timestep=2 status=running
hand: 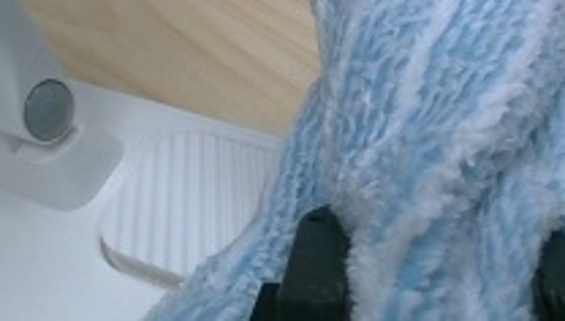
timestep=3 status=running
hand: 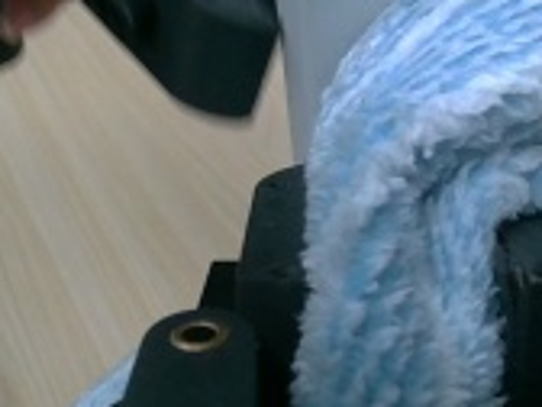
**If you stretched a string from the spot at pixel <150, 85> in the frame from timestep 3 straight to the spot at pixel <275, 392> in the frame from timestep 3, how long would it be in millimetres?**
Approximately 393 mm.

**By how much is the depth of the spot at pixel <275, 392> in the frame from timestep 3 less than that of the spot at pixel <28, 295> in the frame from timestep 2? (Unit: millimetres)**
76 mm.

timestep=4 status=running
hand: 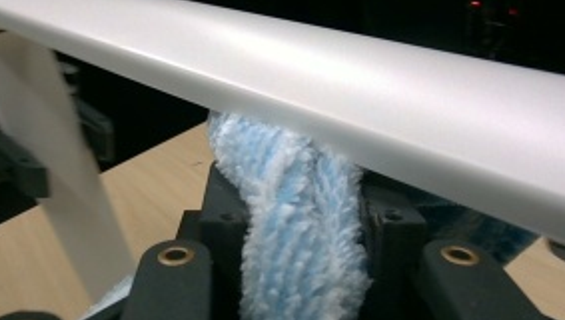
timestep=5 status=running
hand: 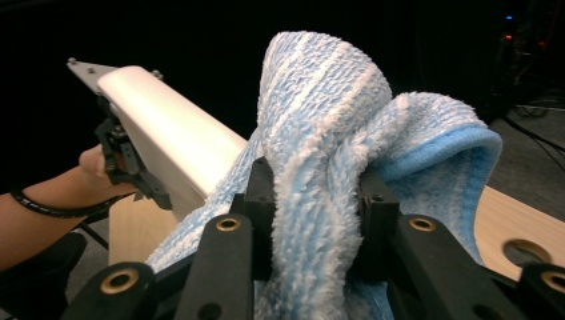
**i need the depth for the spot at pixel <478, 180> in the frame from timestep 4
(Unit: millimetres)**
Approximately 69 mm.

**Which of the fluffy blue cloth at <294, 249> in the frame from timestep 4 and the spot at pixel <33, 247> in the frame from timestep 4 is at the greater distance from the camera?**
The spot at pixel <33, 247> in the frame from timestep 4.

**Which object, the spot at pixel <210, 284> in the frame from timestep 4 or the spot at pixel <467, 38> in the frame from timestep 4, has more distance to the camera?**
The spot at pixel <467, 38> in the frame from timestep 4.

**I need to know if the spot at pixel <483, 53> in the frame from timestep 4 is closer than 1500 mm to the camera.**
No.

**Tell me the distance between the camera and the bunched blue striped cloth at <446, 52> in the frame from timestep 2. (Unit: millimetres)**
Approximately 78 mm.

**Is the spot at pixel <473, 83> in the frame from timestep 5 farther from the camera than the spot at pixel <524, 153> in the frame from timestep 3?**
Yes.

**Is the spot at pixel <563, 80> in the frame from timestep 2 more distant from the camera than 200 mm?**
No.

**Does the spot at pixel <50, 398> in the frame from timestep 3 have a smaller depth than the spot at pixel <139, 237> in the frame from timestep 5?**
Yes.

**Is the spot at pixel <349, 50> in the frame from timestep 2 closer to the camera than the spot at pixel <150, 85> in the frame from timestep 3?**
Yes.

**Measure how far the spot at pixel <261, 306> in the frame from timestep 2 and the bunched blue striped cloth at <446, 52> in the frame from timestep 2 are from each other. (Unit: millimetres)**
Approximately 42 mm.

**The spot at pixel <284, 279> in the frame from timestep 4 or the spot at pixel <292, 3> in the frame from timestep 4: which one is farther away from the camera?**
The spot at pixel <292, 3> in the frame from timestep 4.

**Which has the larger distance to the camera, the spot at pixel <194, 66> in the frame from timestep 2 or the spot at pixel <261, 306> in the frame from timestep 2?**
The spot at pixel <194, 66> in the frame from timestep 2.

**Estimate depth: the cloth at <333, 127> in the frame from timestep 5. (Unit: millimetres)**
Approximately 83 mm.

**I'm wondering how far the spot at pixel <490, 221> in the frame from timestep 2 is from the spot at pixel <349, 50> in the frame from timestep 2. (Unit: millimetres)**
Approximately 31 mm.

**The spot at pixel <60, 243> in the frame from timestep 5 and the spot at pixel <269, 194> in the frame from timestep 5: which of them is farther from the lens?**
The spot at pixel <60, 243> in the frame from timestep 5.

